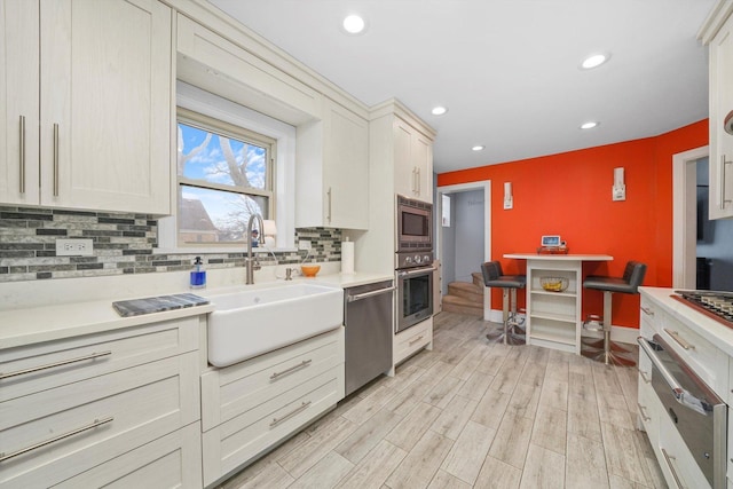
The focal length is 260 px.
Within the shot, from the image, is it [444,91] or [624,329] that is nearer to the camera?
[444,91]

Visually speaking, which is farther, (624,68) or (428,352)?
(428,352)

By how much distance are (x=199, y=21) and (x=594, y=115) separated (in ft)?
10.8

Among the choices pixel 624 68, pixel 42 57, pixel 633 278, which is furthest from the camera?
pixel 633 278

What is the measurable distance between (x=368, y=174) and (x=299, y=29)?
1213 mm

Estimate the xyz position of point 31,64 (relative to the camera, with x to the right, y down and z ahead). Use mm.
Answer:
(-1272, -683, 995)

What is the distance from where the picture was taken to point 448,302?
4613 millimetres

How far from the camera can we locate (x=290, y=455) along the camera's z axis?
1.47 m

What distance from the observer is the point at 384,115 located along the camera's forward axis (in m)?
2.42

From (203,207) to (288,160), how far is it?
780mm

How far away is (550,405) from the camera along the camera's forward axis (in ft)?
6.33

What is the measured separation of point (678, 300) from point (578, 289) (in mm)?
1650

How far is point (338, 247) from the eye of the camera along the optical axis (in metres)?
2.70

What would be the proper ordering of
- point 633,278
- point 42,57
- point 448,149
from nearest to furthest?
point 42,57 < point 633,278 < point 448,149

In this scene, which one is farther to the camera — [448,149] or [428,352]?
[448,149]

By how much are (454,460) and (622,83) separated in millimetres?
2932

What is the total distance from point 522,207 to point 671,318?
2.81m

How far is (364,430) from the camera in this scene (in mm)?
1669

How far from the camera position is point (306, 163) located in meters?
2.21

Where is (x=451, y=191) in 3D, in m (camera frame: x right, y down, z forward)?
(1.48, -0.91, 4.53)

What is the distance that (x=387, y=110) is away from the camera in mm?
2393

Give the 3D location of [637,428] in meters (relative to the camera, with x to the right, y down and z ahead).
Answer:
(1.72, 1.17, 1.67)

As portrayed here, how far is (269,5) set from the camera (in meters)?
1.42
